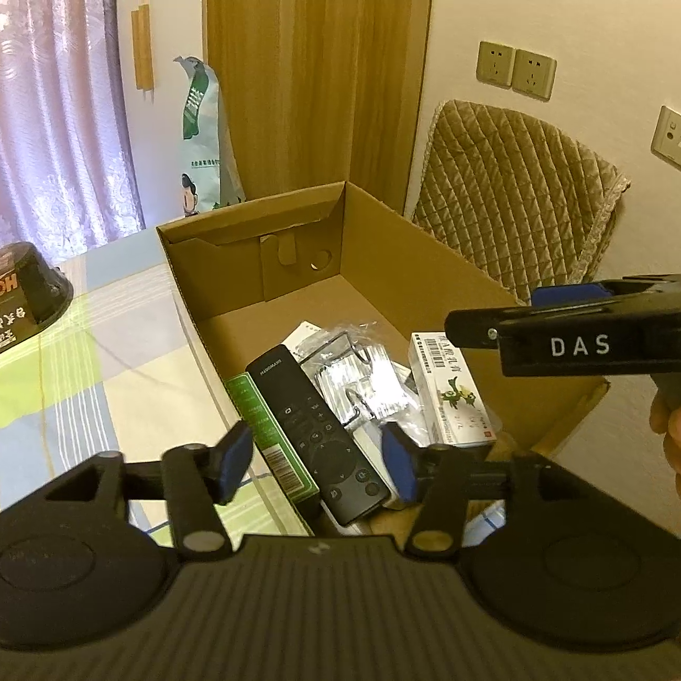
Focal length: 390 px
**Question:** For reaching the cardboard box located at 326,256, does the black remote go up or down in the picture?
**Answer:** up

**Question:** versus the green packet, is the cardboard box located at 326,256 farther or closer in camera depth?
**Answer:** farther

**Question:** Is the width of the black remote smaller than 6 cm? Yes or no?
**Answer:** yes

**Question:** If the gripper picked up the cardboard box located at 326,256, would it bring it closer to the camera or farther from the camera to place it at the black remote?
**Answer:** closer

**Question:** Measured from the cardboard box located at 326,256, is the green packet up or down in the camera frame?
**Answer:** down

